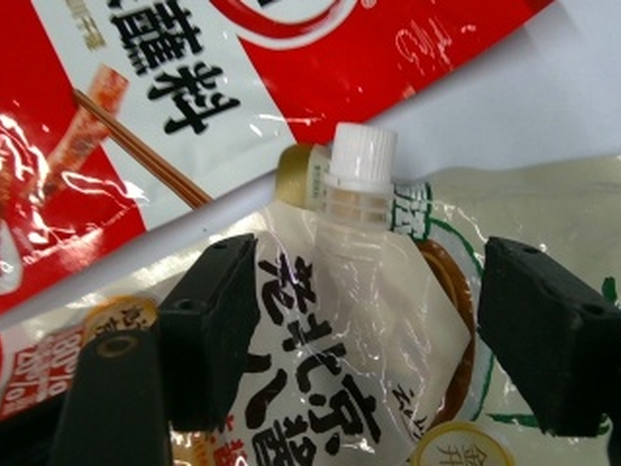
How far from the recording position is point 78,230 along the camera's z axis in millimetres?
141

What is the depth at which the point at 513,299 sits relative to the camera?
0.266 feet

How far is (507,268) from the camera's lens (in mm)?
83

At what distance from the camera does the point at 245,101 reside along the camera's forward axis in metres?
0.149

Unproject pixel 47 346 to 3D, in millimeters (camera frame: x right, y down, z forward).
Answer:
(-85, 37, 139)

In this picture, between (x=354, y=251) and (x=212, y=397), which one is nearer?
(x=212, y=397)

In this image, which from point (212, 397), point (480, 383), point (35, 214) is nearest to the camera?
point (212, 397)

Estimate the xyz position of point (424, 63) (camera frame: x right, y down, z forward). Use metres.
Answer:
(0.040, -0.059, 0.146)

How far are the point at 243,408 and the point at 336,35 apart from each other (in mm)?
128

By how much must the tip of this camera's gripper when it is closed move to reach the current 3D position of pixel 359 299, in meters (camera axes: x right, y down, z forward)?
(0.001, 0.013, 0.013)

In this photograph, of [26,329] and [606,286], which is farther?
[26,329]

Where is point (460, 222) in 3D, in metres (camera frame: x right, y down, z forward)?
(0.045, -0.003, 0.123)

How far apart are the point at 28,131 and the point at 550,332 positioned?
0.160 meters

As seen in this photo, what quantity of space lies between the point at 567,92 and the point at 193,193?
13.5cm

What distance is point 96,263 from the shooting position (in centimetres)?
14.9

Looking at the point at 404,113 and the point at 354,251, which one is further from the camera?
the point at 404,113

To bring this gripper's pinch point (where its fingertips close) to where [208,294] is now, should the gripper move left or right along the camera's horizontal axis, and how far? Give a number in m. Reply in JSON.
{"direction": "left", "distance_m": 0.031}

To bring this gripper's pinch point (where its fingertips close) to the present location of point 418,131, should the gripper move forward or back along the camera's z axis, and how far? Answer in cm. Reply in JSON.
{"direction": "forward", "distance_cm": 3.4}

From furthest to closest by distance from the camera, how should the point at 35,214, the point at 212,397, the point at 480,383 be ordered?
the point at 35,214, the point at 480,383, the point at 212,397

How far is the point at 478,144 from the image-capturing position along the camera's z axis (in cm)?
14.4

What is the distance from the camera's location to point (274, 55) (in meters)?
0.152

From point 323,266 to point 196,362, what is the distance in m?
0.064

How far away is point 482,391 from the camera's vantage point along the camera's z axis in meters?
0.120

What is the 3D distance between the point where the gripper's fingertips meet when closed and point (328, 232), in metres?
0.020

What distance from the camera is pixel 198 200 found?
144 millimetres

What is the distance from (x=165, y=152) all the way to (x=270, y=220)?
0.043m

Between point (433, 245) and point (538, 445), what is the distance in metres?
0.065
